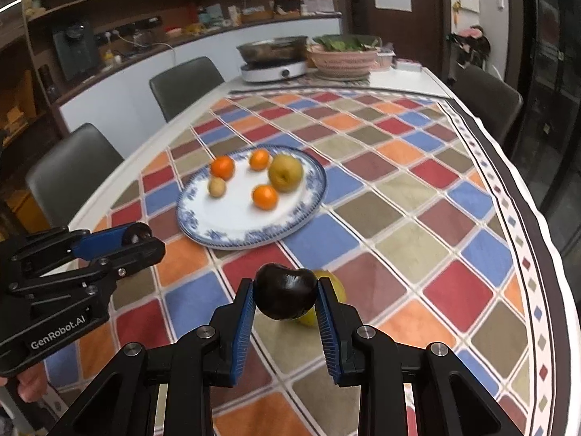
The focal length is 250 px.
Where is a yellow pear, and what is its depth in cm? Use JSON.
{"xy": [309, 322], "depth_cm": 19.1}
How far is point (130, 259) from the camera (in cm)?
12.6
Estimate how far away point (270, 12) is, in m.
1.53
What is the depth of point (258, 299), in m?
0.11
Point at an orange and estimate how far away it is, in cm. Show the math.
Location: (264, 196)
Endpoints: (251, 197), (278, 197)
Size in pixels = 278 − 251 = 27 px
True size ≈ 3.3 cm
Distance from the camera = focal length × true size ÷ size in pixels = 250 × 3.3 ÷ 27 = 30.6 cm
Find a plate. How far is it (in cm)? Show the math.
Location: (225, 223)
Endpoints: (177, 216), (326, 177)
Size in pixels = √((326 − 177)² + (216 − 177)²) = 154 px
True size ≈ 21.1 cm
Distance from the camera = focal length × true size ÷ size in pixels = 250 × 21.1 ÷ 154 = 34.3 cm
